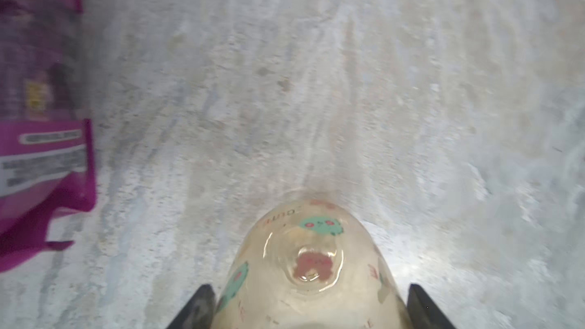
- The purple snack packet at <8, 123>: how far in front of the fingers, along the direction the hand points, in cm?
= 2.3
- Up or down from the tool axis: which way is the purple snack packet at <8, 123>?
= up
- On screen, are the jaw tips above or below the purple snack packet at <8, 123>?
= below
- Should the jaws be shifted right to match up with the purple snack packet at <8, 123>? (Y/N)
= N
